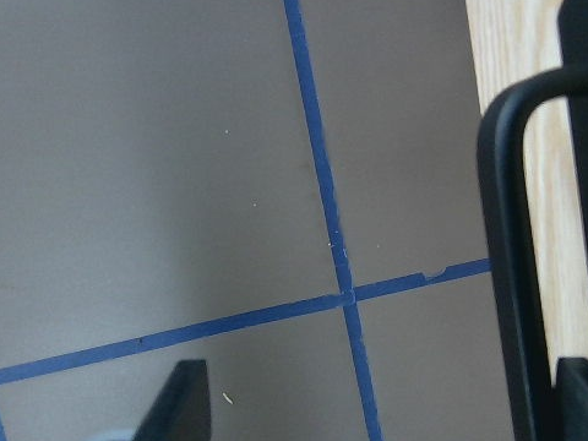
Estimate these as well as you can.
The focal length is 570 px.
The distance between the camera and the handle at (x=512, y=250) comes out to 13 cm.
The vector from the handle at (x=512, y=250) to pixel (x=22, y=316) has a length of 33 cm.
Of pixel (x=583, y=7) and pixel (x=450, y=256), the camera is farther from pixel (x=450, y=256).
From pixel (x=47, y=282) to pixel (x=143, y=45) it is 16 cm.
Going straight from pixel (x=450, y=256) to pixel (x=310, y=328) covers 11 cm.
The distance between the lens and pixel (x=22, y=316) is 38 cm.
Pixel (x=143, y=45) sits 37 cm from the camera.
